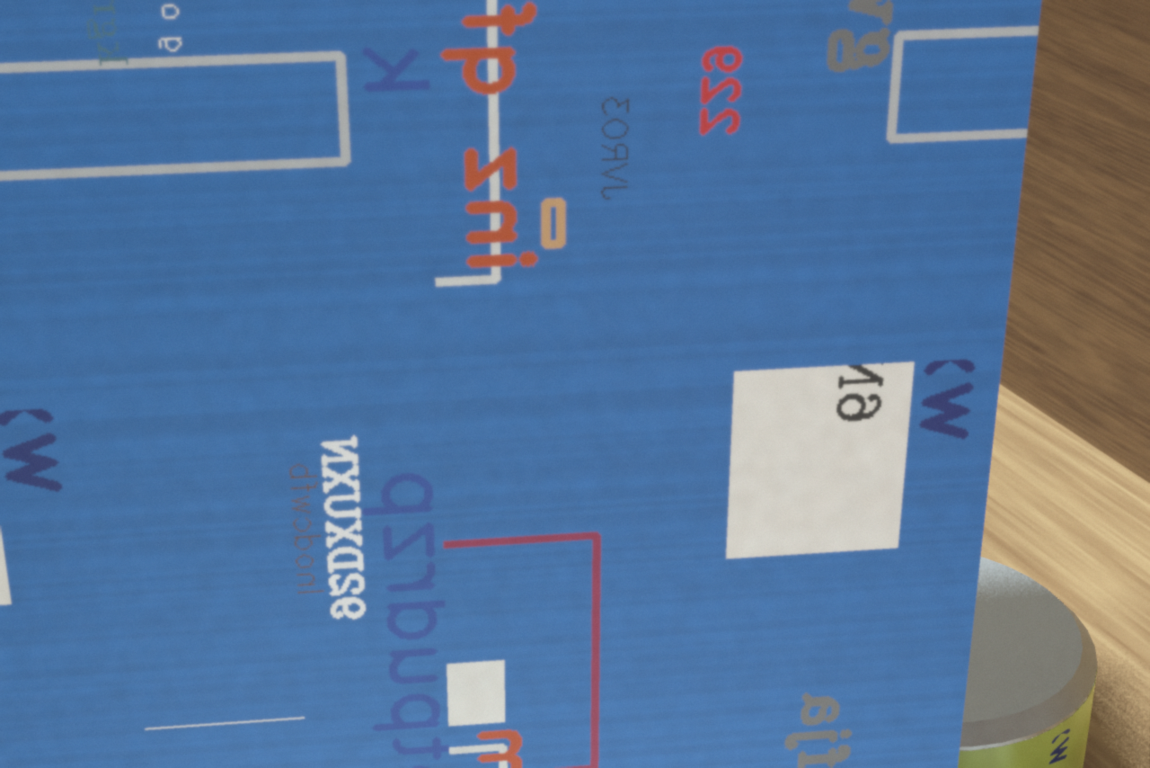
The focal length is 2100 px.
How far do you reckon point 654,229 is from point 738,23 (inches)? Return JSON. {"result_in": 1.5}
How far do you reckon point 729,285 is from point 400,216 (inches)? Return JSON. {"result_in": 2.3}
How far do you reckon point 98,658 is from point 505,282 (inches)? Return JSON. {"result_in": 4.0}
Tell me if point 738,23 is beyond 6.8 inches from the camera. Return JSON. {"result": true}
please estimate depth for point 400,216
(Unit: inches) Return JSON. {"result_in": 13.6}
